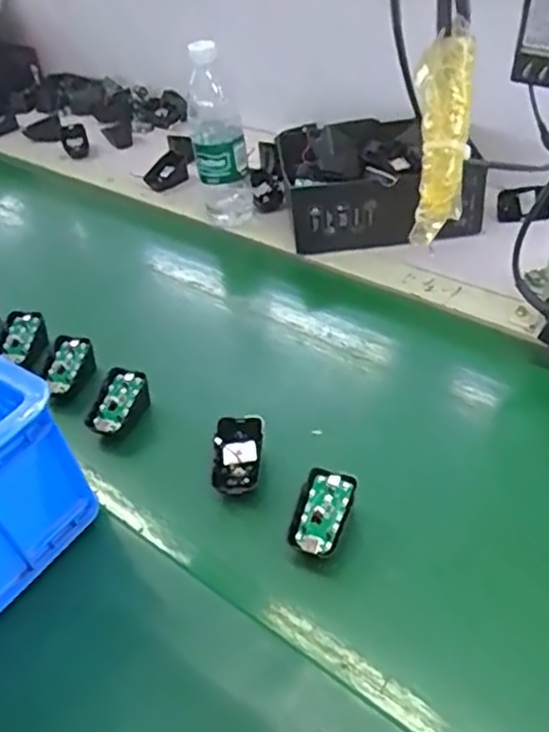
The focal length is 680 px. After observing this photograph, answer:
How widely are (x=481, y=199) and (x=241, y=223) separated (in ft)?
1.08

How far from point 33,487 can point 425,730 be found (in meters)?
0.32

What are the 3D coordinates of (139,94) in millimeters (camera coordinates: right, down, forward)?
(-252, -511, 1303)

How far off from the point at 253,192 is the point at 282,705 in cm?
72.1

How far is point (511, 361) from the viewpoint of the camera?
27.87 inches

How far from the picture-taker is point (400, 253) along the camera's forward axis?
0.87 meters

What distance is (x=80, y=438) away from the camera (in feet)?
2.20

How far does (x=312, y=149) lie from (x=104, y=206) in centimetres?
56.0

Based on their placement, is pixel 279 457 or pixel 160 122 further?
pixel 160 122

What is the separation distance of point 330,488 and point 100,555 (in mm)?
190

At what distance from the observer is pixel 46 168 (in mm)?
1222

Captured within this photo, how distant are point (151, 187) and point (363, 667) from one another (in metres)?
0.82

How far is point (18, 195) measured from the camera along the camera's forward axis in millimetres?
1305

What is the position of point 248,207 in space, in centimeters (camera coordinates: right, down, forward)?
(-3.6, -22.4, 97.0)

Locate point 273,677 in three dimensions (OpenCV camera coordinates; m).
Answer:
(0.000, 0.211, 0.461)

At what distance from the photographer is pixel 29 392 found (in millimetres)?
496

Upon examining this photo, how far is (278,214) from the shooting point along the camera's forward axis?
96.8 cm

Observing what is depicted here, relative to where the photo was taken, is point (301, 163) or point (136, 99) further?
point (136, 99)

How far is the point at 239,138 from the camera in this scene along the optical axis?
2.948ft

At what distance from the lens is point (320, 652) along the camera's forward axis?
475mm

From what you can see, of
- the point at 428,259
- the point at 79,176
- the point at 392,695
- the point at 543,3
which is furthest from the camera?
the point at 79,176

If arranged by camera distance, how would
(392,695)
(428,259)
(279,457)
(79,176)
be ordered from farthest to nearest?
1. (79,176)
2. (428,259)
3. (279,457)
4. (392,695)

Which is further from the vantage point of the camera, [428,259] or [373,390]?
[428,259]
